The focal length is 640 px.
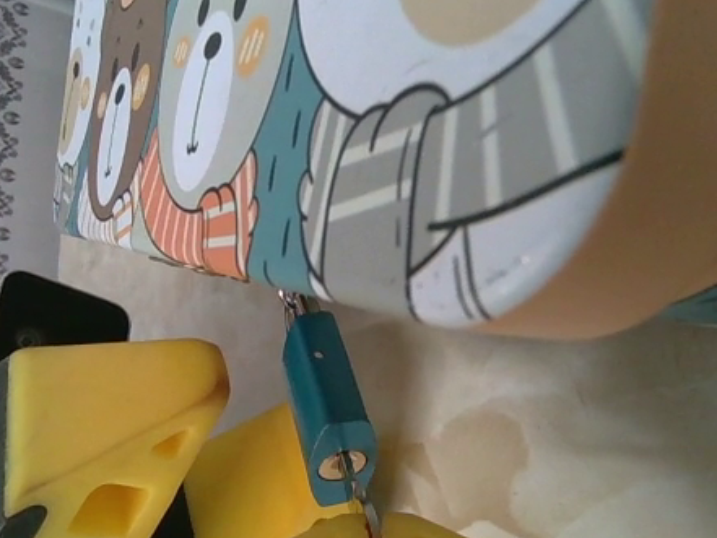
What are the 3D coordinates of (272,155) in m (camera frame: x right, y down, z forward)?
(-0.009, -0.011, 0.065)

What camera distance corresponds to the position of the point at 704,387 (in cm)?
9.8

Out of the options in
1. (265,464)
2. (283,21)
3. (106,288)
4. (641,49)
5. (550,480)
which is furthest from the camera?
(106,288)

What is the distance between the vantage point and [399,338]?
0.533 feet

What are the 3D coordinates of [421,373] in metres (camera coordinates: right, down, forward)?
(0.015, 0.025, 0.154)

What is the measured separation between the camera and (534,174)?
0.038 meters

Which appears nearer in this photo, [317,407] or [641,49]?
[641,49]

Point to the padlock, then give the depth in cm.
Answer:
(322, 400), 10.3 cm

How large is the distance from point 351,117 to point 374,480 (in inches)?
5.08

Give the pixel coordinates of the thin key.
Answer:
(368, 507)

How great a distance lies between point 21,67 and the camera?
66.4cm

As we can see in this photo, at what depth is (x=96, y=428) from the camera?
0.104 metres

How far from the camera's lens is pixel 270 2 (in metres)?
0.070

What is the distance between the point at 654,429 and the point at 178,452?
0.266ft

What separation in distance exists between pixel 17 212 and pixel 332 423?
0.636 metres

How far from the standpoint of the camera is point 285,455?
14.3cm

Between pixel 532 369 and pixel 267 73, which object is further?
pixel 532 369

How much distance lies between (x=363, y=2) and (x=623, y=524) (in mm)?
95

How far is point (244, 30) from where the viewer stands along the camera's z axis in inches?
2.98
